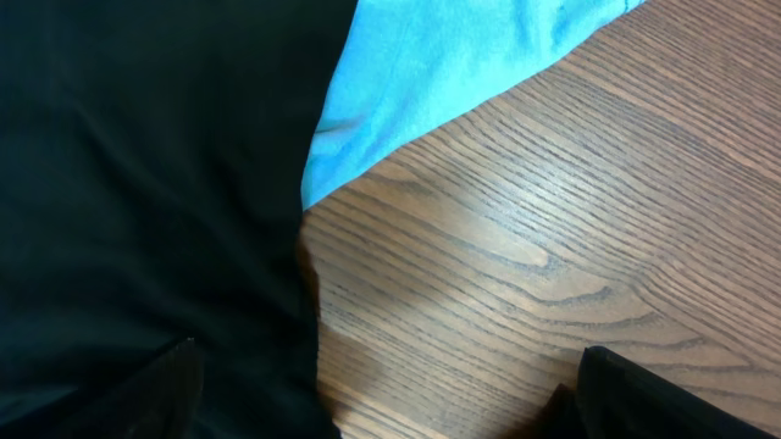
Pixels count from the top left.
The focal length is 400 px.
### The black cloth at (164, 90) is the target. How far do I shift sideways and vertically to align, in cm? Count right and up as positive.
[-11.1, 4.5]

### How far in the gripper's pointing direction does the black cloth at (164, 90) lie beyond the fingertips, in cm?
12.9

